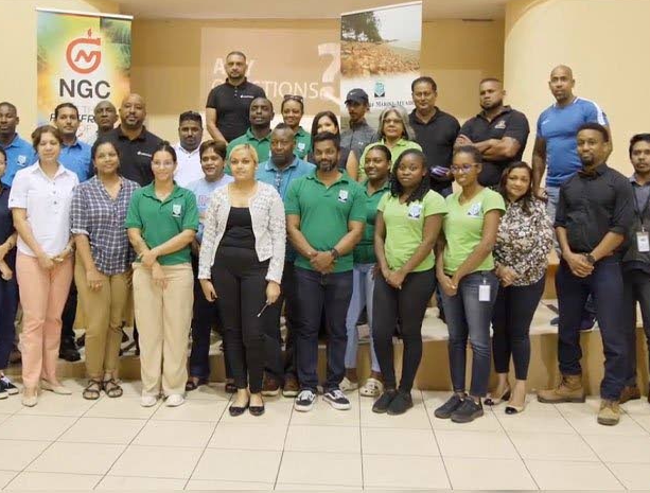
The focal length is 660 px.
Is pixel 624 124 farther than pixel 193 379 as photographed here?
Yes

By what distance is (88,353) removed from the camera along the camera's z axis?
4.18 meters

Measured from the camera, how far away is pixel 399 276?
12.5 feet

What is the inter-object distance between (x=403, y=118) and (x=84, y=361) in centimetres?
279

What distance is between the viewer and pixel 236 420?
3.80 m

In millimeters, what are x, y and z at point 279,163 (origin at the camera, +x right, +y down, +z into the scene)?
(-295, -535, 4239)

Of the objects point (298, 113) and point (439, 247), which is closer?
point (439, 247)

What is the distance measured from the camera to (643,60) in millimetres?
6678

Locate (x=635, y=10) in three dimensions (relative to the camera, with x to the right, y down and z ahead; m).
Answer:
(3.15, -2.40, 6.60)

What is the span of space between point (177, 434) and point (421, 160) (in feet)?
6.62

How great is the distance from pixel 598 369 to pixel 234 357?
7.63 feet

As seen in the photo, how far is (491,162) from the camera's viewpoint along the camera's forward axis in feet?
14.6

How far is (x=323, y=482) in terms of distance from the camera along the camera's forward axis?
3.02 metres

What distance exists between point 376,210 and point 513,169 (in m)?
0.83

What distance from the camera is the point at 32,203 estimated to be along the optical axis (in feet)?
13.0

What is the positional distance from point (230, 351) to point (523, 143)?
93.0 inches

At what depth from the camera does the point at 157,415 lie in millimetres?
3875

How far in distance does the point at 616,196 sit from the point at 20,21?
20.4 ft

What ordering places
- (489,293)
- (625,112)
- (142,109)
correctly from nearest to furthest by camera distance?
(489,293) → (142,109) → (625,112)

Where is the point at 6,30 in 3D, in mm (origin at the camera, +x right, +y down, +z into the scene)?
(-3414, -2320, 6931)

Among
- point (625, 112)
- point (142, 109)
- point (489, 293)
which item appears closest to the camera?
point (489, 293)

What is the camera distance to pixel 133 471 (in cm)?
312

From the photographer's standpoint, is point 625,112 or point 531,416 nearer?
point 531,416
